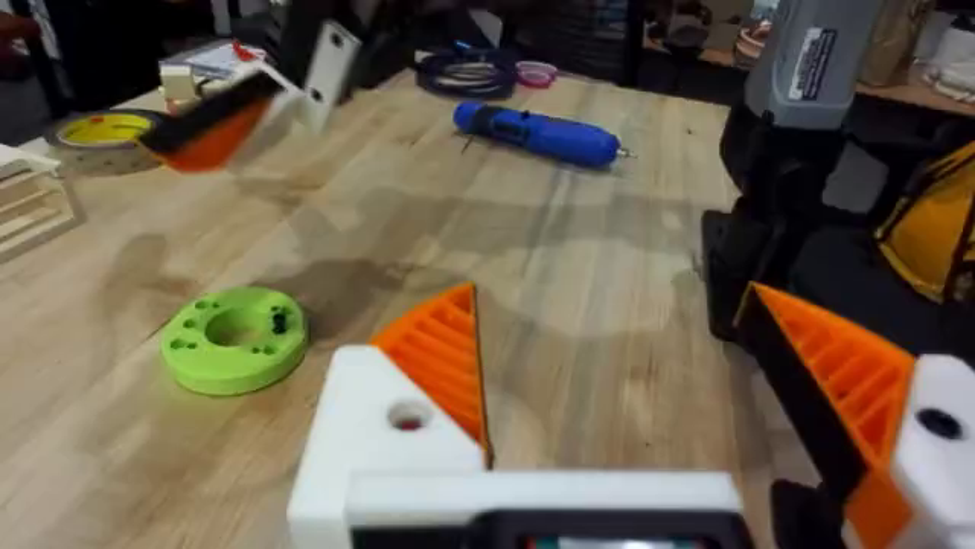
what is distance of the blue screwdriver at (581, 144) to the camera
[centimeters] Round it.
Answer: The blue screwdriver at (581, 144) sits about 63 cm away.
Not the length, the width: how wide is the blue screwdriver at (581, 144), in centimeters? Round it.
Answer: Roughly 4 cm.
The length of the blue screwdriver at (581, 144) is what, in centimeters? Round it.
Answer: Roughly 23 cm at its longest.
